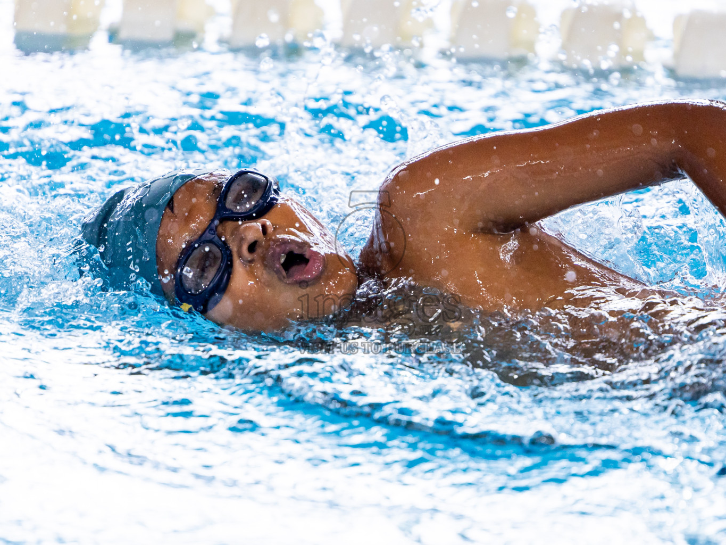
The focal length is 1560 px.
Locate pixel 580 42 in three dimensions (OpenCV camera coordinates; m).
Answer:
(1.27, -1.34, 9.08)

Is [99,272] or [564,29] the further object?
[564,29]

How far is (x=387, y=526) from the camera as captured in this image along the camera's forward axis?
2.53 m

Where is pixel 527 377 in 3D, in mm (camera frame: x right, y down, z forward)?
(351, 223, 3325)

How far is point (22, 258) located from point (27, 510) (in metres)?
2.52

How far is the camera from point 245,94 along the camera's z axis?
8.09 m

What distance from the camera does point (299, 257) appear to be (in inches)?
145

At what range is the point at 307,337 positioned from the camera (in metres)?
3.80

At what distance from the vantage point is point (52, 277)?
4776 millimetres

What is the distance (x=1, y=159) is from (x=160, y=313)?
2.92m

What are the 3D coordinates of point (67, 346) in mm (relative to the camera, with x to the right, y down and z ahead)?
(-755, 190, 3991)

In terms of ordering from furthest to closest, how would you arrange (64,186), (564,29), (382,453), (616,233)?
1. (564,29)
2. (64,186)
3. (616,233)
4. (382,453)

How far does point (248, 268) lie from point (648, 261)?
6.67 feet

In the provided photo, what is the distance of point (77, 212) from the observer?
5.71 meters

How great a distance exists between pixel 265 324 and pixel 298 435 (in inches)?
25.8

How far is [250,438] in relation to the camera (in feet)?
10.3

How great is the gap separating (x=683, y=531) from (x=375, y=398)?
1.05m

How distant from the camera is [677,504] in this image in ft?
8.19

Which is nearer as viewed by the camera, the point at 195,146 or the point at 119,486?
the point at 119,486

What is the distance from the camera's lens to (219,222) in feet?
12.3

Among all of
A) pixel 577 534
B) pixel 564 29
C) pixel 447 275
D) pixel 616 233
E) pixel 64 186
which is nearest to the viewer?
pixel 577 534

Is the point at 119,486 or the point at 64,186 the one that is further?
the point at 64,186

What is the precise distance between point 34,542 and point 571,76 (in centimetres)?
651
